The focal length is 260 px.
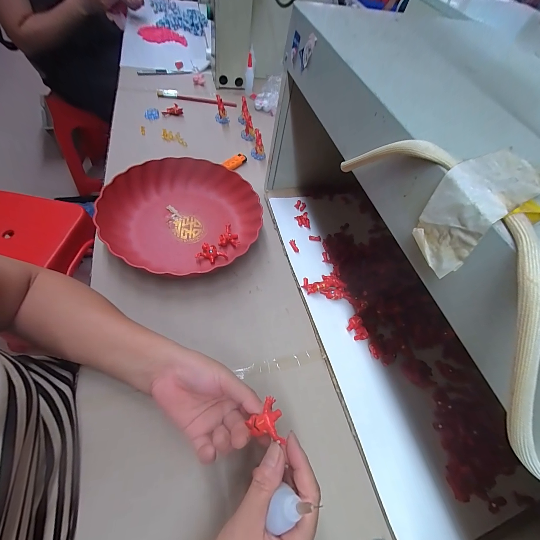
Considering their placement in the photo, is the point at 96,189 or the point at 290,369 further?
the point at 96,189

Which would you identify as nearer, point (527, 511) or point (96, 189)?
point (527, 511)

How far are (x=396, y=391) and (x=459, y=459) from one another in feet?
0.297

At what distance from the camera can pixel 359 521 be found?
11.04 inches

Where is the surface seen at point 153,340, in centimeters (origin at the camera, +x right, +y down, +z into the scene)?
(-13.1, 7.9, 29.2)

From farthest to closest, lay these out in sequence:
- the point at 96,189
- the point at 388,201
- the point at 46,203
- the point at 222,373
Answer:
the point at 96,189 > the point at 46,203 > the point at 222,373 > the point at 388,201

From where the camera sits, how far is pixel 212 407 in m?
0.282

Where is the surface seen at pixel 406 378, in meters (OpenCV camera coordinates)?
(0.183, 0.146, 0.349)

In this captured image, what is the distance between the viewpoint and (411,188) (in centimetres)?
18.4

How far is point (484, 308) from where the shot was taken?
5.74 inches

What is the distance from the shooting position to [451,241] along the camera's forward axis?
16.0 centimetres

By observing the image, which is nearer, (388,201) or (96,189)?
(388,201)

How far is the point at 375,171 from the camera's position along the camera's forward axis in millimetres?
214

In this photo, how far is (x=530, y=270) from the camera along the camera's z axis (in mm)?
121

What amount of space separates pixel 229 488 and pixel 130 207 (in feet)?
1.408

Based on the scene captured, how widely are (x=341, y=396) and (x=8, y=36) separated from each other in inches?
63.70

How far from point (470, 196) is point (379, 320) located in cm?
26.7

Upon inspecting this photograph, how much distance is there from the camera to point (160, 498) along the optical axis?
27.3 centimetres

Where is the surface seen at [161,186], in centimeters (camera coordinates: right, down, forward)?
(-20.5, -15.8, 49.2)

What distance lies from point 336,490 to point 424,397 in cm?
15.9

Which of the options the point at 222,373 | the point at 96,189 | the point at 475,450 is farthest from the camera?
the point at 96,189

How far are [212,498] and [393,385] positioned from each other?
0.254m

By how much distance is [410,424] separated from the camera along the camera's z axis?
329mm
